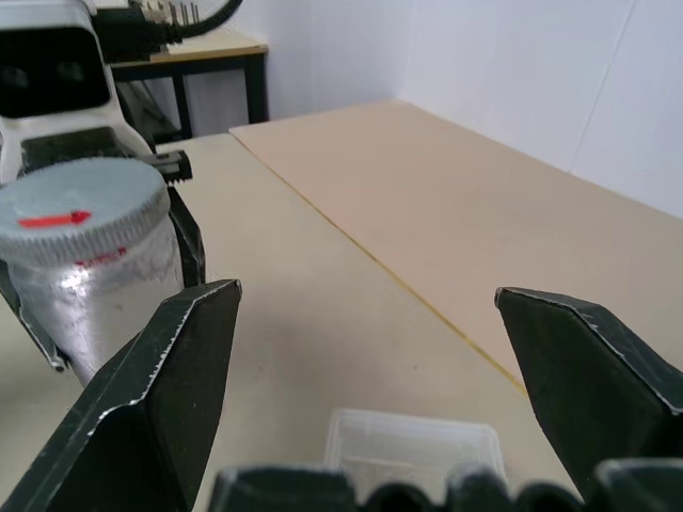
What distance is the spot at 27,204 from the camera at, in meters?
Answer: 0.114 m, roughly.
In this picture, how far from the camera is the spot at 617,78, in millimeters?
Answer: 524 mm, roughly.
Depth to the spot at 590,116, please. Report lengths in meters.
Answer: Somewhere near 0.562 m.
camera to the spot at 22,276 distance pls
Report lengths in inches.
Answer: Maybe 4.4 in.
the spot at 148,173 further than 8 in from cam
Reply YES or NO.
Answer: NO
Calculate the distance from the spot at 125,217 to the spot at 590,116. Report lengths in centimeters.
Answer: Estimated: 62.9 cm.
